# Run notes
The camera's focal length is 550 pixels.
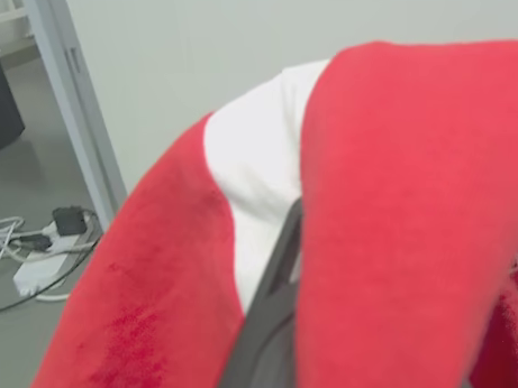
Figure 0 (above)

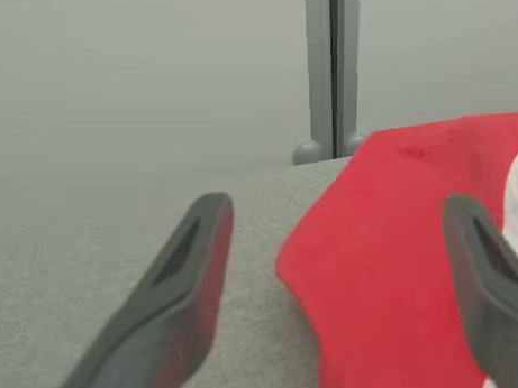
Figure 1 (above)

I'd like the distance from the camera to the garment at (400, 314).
About 0.7ft from the camera.
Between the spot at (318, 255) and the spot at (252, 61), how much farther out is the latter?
It's 1.3ft farther away.
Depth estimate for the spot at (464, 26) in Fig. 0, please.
It's roughly 1.6ft from the lens.
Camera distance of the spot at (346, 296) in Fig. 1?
About 0.7ft from the camera.
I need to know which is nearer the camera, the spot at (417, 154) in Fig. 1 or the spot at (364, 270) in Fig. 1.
The spot at (364, 270) in Fig. 1 is in front.
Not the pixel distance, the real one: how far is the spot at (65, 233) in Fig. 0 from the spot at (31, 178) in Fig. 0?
Around 1.6ft, point to point.
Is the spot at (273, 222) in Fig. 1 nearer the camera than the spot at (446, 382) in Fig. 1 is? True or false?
False
